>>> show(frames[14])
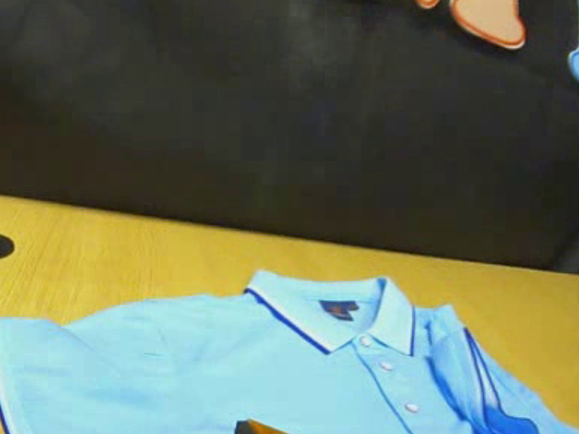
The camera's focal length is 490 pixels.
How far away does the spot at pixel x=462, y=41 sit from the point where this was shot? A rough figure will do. About 53cm
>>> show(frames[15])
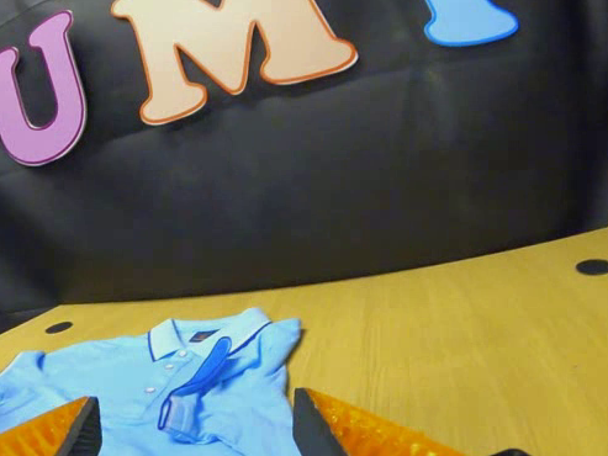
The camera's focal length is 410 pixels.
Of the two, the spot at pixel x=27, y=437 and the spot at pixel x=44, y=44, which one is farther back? The spot at pixel x=44, y=44
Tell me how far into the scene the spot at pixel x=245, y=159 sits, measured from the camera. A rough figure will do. About 60cm
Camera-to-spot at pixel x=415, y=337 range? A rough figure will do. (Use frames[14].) About 41cm
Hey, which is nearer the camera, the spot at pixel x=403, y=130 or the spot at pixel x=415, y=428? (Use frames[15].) The spot at pixel x=415, y=428
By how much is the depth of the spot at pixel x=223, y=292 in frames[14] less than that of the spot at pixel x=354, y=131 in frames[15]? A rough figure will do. 18cm
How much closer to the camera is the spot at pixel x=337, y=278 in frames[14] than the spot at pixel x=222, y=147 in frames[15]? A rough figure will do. 10cm
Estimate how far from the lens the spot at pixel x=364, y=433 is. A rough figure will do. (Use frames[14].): About 26cm
